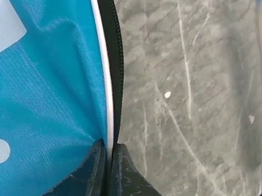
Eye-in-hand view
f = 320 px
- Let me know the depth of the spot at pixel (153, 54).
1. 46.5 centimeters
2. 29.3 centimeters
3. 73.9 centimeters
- 2
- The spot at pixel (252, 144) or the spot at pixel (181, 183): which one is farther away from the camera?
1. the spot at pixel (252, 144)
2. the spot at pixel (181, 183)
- 1
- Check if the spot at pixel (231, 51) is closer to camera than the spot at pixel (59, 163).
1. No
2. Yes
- 1
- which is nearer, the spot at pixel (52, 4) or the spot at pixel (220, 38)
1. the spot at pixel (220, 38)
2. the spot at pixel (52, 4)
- 2
